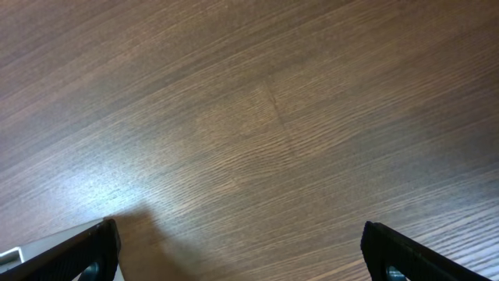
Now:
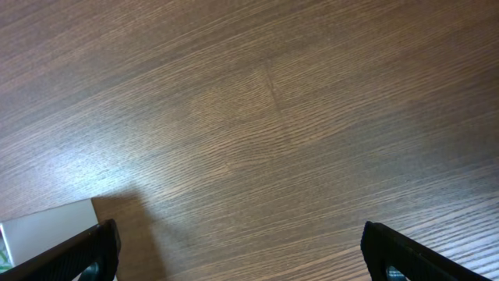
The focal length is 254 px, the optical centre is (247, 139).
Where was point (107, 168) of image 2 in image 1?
[118, 188]
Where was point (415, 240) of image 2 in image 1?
[426, 245]
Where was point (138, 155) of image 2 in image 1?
[147, 174]
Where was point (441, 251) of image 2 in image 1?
[456, 259]
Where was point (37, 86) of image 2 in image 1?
[49, 111]
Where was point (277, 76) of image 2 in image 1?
[279, 90]
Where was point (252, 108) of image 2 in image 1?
[256, 123]
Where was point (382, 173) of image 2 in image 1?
[389, 181]
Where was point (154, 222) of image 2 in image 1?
[165, 239]
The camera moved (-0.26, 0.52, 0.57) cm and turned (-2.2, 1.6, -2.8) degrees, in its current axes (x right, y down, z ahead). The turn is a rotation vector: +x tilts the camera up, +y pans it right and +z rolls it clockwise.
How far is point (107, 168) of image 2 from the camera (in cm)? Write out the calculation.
In image 1: (118, 188)
Lens distortion: small
Corrected for the turn = (118, 188) rotated by (2.2, -1.6, 2.8) degrees = (108, 172)
Parallax in y = 172 − 168 = 4 px, too small to triangulate
Depth by eye ≈ 30.5 cm
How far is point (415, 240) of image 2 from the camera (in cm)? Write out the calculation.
In image 1: (426, 245)
Lens distortion: small
Corrected for the turn = (426, 245) rotated by (2.2, -1.6, 2.8) degrees = (408, 240)
Parallax in x = 408 − 415 = -7 px, too small to triangulate
Depth by eye ≈ 26.1 cm
